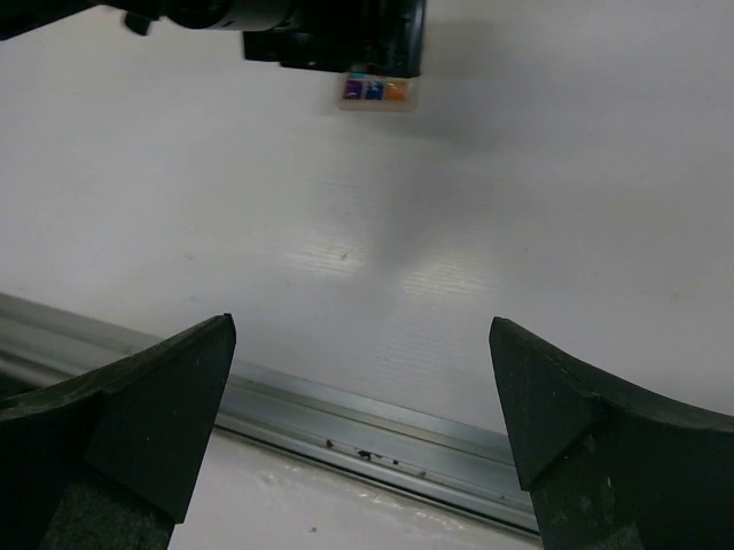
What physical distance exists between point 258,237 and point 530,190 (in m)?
0.239

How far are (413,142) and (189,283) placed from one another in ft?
0.824

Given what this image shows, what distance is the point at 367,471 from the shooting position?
0.361 meters

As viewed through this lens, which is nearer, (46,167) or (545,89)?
(545,89)

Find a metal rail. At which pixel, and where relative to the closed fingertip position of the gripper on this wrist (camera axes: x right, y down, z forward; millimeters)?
(379, 424), offset (7, 104, 212)

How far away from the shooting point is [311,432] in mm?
384

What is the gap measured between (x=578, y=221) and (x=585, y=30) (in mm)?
148

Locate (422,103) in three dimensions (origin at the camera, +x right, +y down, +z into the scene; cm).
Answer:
(3.8, -14.0, 37.4)

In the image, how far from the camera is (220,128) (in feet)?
1.457

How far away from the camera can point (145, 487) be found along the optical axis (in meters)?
0.095

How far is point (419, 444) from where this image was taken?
0.350 metres

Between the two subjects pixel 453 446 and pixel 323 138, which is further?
pixel 323 138

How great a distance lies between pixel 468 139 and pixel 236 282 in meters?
0.241

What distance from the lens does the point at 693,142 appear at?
0.303 metres

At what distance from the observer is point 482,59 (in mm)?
361

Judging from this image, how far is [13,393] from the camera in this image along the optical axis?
1.651 ft

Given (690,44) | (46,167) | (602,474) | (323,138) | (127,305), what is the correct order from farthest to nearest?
(46,167)
(127,305)
(323,138)
(690,44)
(602,474)

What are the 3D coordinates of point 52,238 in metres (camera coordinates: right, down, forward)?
(-0.374, -0.038, 0.512)
